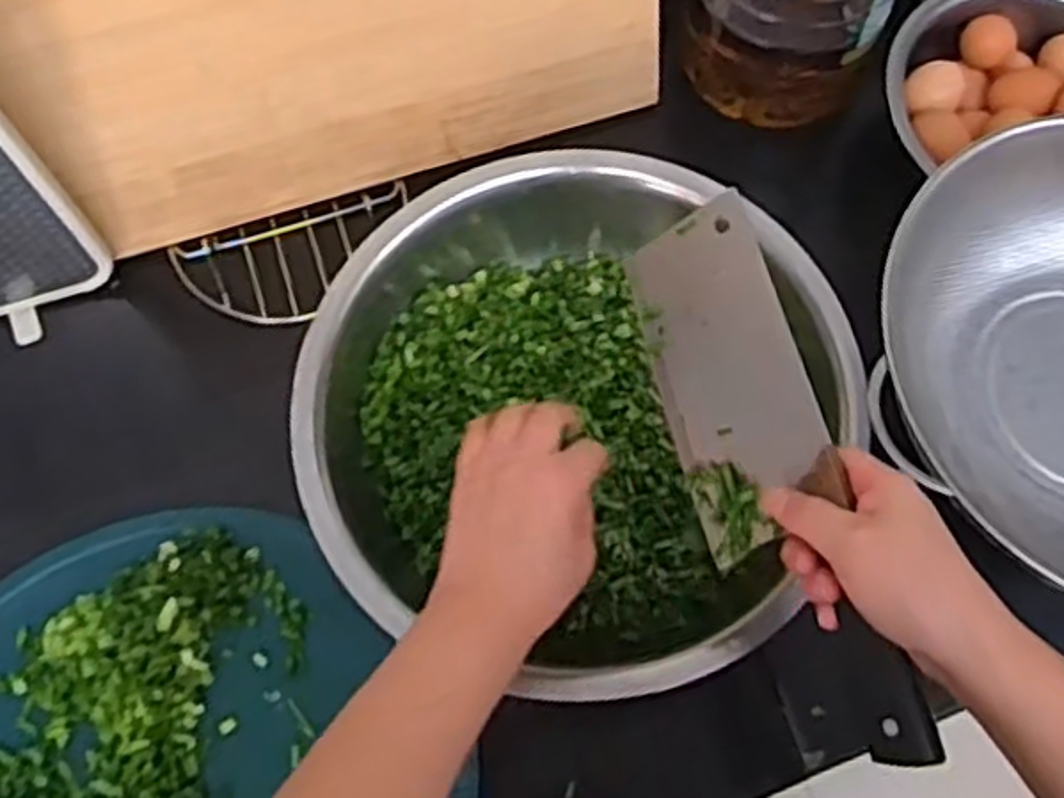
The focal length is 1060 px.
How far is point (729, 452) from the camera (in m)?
0.526
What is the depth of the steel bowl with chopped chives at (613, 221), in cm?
70.0
